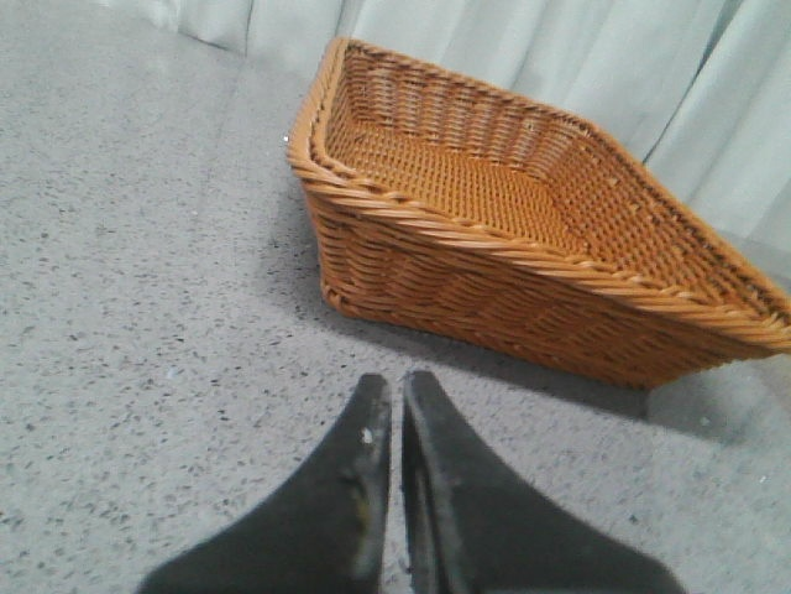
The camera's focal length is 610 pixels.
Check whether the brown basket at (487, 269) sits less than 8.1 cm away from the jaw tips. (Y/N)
N
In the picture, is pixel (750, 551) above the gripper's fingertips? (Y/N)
N
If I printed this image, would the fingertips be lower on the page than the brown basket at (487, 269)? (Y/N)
Y
